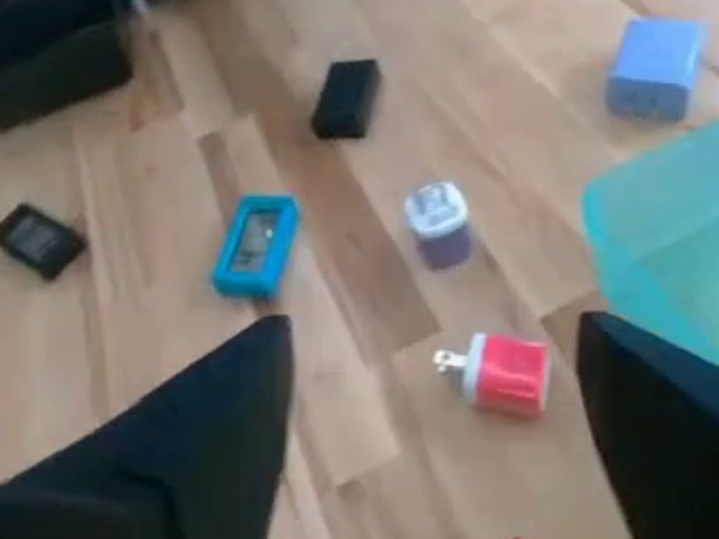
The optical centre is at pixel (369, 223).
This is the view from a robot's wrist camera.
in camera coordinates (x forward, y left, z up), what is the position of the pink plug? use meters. (0.308, -0.051, -0.066)
